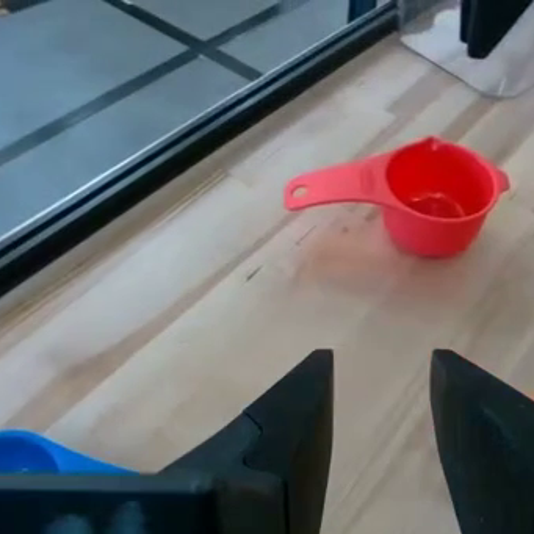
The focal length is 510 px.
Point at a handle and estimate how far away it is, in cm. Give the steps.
Pixel: (345, 182)
Opposite edges: (287, 185), (384, 181)
Span in pixels = √((384 - 287)² + (185 - 181)²) = 97 px
Physical span ≈ 6.6 cm
Distance from the camera = focal length × physical span / span in pixels = 510 × 6.6 / 97 = 34.7 cm
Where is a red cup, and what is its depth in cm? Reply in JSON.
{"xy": [436, 187], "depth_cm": 36.1}
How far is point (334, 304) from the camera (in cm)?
32.3
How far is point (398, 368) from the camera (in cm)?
29.9
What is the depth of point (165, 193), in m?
0.37
